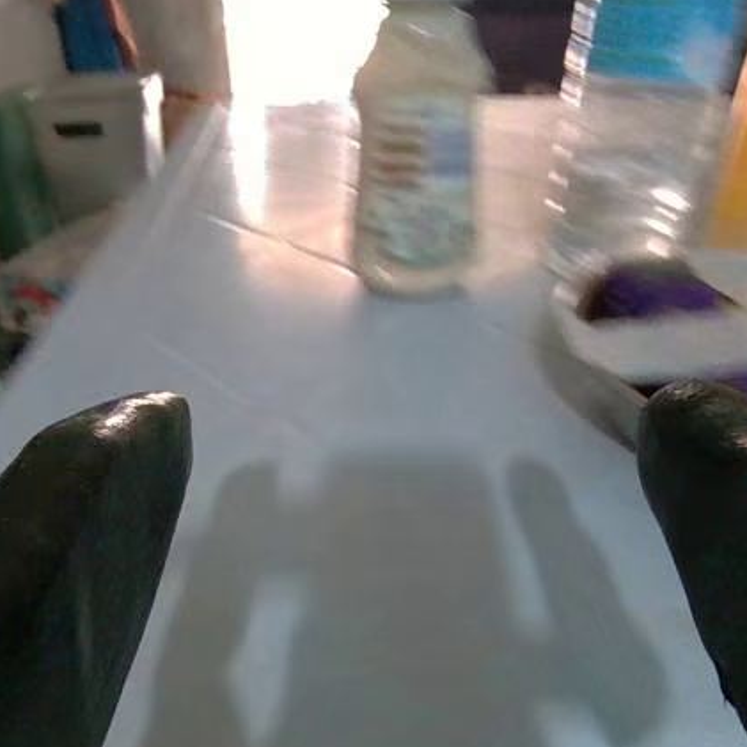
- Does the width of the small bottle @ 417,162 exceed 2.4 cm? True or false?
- true
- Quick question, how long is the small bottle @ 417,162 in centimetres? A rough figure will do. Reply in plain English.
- close to 12 cm
